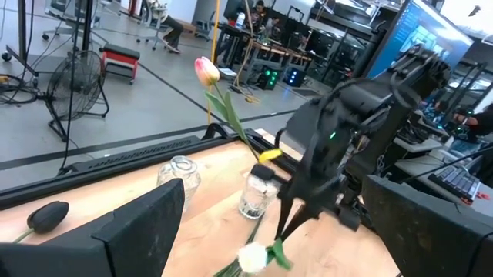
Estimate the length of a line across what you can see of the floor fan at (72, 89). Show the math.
Physical size ≈ 43.2 cm
Edges: (58, 66), (88, 114)
Size in the image = √((88 − 58)² + (114 − 66)²) = 57 px
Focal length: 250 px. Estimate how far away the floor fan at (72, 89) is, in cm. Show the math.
Distance = focal length × physical size / size in the image = 250 × 43.2 / 57 = 189.5 cm
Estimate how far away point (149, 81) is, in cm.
324.0
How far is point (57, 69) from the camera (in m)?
1.645
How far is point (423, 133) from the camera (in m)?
1.180
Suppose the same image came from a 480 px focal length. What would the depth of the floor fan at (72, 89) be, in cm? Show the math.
Distance = focal length × physical size / size in the image = 480 × 43.2 / 57 = 363.8 cm
